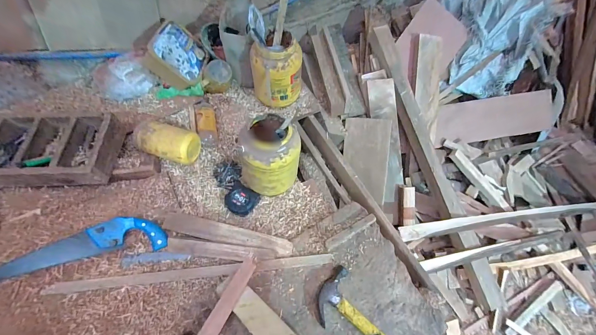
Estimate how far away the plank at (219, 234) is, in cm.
70.0
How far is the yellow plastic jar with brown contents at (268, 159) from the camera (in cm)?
71.9
